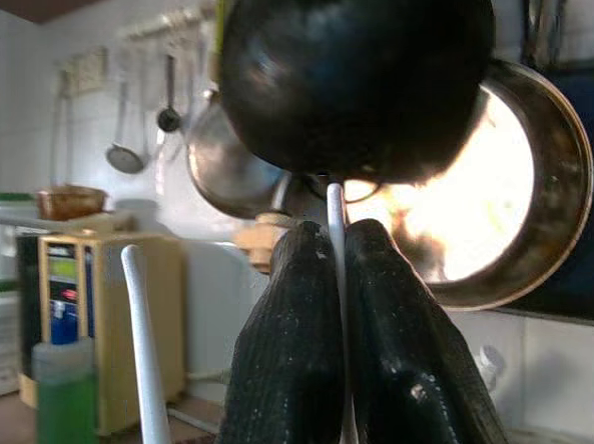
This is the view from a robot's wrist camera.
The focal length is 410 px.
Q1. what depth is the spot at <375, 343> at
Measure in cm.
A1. ~6.1 centimetres

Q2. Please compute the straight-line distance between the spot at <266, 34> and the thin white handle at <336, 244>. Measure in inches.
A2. ~12.1 inches

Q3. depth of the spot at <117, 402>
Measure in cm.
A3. ~56.2 centimetres

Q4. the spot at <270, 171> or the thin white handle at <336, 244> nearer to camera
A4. The thin white handle at <336, 244>

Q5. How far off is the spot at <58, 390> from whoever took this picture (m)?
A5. ~0.464 metres

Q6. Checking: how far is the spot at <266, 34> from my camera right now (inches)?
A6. ~13.6 inches

